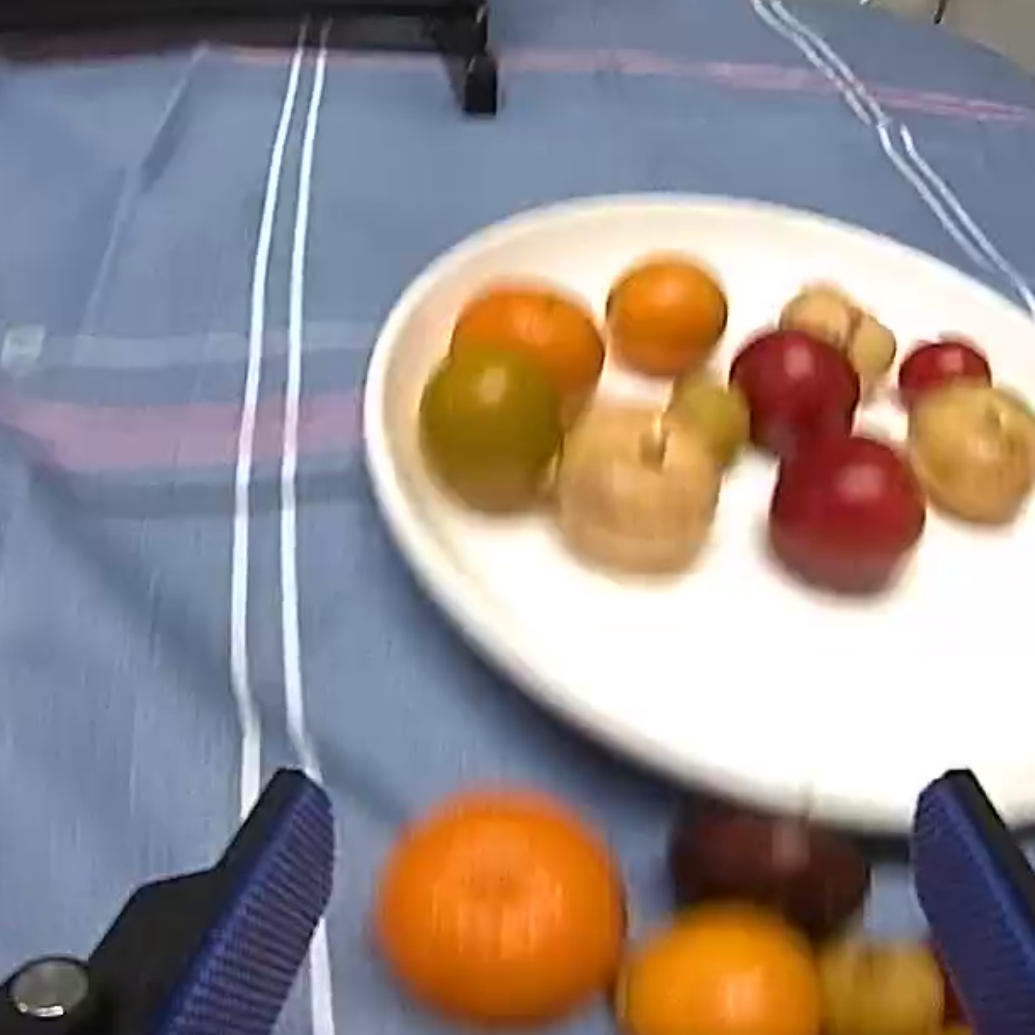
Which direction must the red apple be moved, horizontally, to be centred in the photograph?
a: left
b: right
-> a
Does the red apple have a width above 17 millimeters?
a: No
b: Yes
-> b
